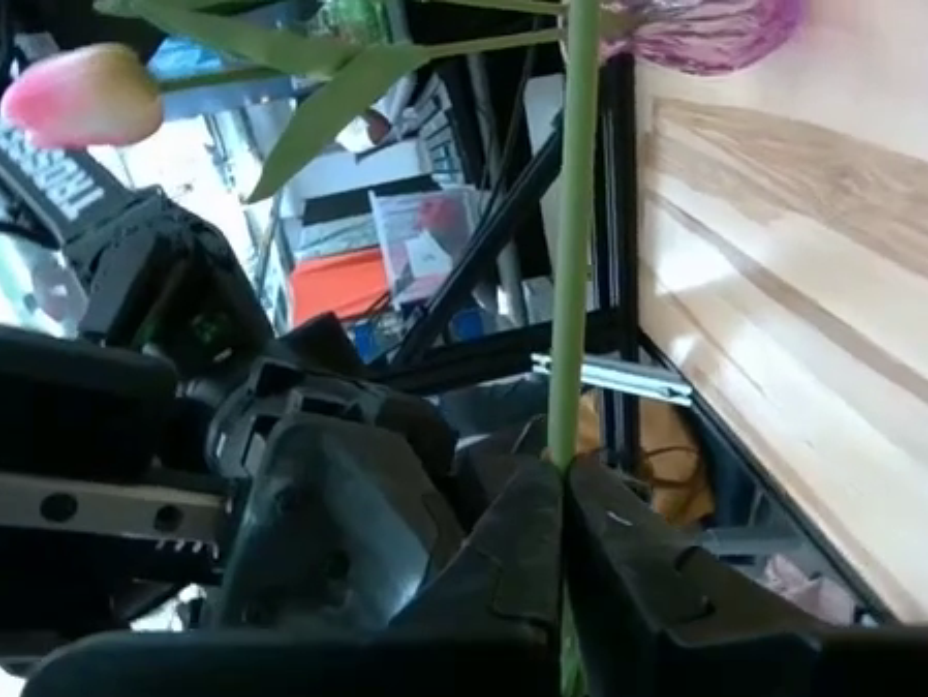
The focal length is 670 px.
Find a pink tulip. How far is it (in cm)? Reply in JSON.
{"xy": [81, 100], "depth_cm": 21.0}
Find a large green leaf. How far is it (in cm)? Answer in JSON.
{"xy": [389, 61], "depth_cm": 26.3}
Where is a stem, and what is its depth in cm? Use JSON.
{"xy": [581, 40], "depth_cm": 9.4}
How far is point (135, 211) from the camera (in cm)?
27.2
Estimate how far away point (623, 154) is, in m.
0.554
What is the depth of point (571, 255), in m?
0.104
